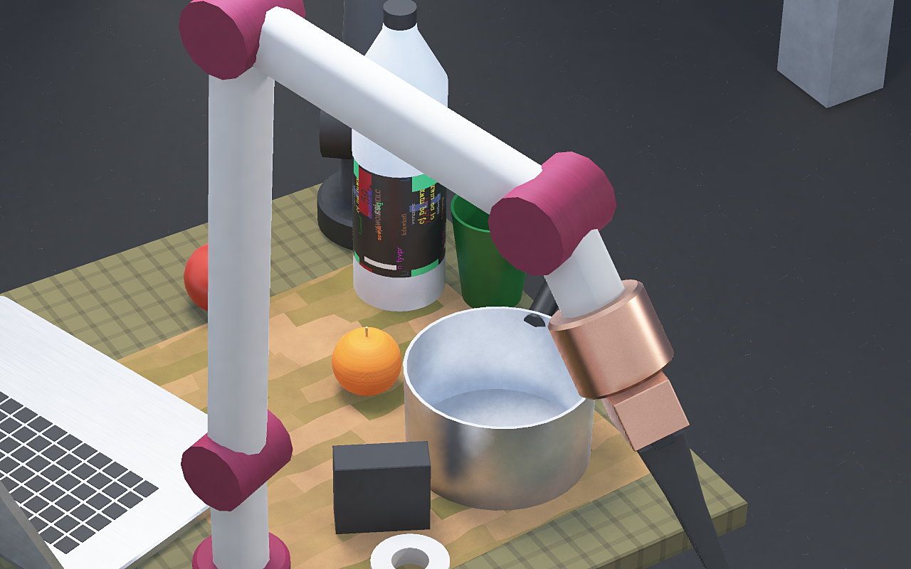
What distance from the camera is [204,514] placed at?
2473mm

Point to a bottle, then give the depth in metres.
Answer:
(398, 190), 2.628 metres

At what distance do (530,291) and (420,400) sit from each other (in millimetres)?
1673

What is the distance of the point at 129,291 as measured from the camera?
107.59 inches

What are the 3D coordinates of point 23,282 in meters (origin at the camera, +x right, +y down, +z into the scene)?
(-0.622, -0.003, 4.123)

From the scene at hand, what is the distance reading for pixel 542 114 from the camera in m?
4.487

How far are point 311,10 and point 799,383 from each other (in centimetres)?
119.7

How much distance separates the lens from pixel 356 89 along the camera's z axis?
200.7 centimetres

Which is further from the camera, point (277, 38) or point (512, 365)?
point (512, 365)

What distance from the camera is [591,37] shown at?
466.9cm

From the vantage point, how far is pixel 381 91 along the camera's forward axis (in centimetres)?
200.5

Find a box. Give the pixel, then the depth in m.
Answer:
(381, 487), 2.435 m

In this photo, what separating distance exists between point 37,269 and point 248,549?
1.862 metres

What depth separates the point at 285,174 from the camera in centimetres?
434.8

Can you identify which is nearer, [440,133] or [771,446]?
[440,133]

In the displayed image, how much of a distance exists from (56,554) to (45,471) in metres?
0.107

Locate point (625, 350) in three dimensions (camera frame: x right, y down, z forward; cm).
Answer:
(11.8, 4.5, 197.8)

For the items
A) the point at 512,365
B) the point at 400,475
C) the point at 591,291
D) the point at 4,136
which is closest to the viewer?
the point at 591,291

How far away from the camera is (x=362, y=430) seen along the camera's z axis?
257.3 cm
